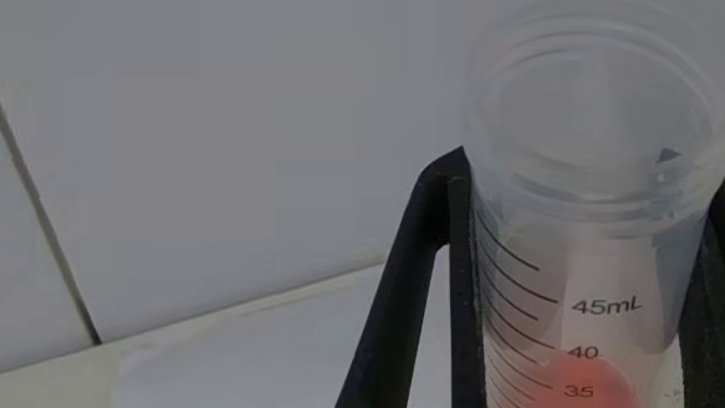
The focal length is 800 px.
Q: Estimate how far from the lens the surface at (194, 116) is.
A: 14.2 inches.
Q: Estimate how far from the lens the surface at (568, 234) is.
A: 3.7 inches.
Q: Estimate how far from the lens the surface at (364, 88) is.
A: 14.8 inches.
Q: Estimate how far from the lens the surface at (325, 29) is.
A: 13.8 inches.
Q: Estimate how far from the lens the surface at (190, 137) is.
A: 14.4 inches.
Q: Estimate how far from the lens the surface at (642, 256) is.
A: 3.7 inches.
